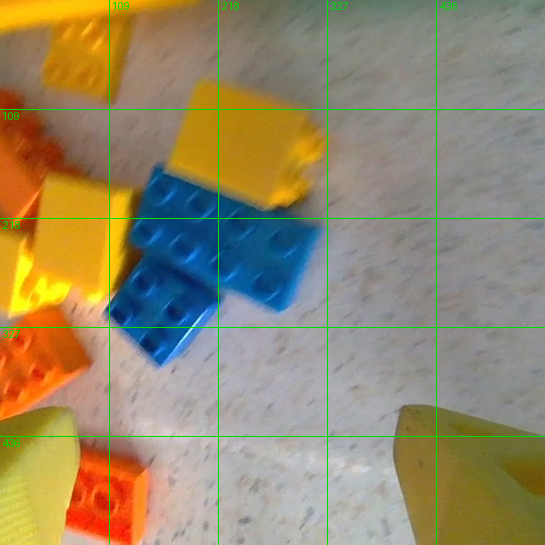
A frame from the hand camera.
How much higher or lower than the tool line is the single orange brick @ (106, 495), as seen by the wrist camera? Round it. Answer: 0.11m down
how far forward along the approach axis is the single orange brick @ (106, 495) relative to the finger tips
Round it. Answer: Approximately 0.07m
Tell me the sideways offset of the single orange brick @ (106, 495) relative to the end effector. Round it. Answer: 0.05m to the left
